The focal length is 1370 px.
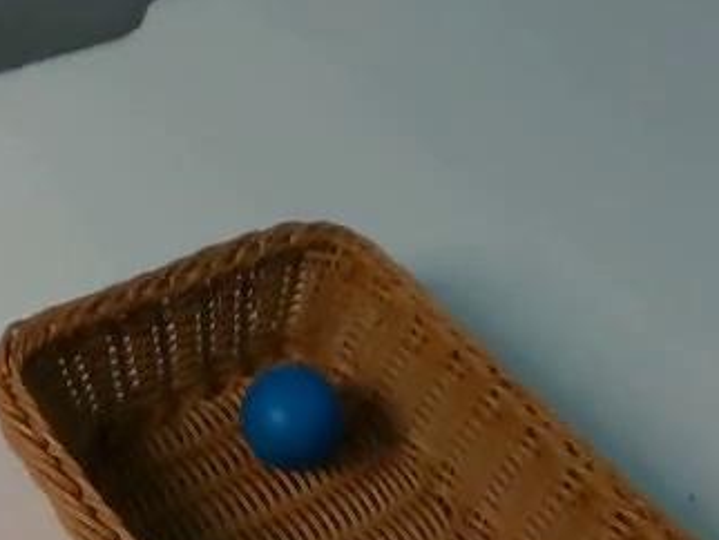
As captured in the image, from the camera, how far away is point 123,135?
0.767m

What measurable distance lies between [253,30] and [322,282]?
0.286 m

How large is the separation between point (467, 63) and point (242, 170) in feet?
0.656

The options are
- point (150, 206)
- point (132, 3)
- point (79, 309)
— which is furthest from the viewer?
point (132, 3)

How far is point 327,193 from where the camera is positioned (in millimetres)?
762

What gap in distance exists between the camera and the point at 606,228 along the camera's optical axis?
787 mm

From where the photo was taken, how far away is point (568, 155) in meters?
0.834

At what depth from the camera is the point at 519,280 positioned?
739mm

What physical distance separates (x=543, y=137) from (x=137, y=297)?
0.350 meters

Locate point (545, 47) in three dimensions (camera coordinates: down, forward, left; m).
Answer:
(-0.147, 0.921, -0.123)

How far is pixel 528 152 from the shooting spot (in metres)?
0.828

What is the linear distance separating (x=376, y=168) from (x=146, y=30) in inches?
7.07

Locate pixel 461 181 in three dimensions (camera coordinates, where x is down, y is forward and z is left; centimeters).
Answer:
(-5.1, 79.3, -5.8)

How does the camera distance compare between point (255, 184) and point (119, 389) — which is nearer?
point (119, 389)

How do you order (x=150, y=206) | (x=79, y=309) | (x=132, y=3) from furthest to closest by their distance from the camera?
(x=132, y=3) > (x=150, y=206) > (x=79, y=309)

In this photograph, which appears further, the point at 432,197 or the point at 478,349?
the point at 432,197

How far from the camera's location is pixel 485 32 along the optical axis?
92.1 cm

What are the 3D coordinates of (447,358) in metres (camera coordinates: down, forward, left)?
(0.039, 0.601, -0.039)

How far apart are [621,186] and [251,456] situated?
32.3cm

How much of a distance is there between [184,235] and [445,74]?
0.790ft

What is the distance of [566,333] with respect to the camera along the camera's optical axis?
71.4 centimetres

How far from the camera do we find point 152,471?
586mm

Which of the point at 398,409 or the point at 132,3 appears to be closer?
the point at 398,409
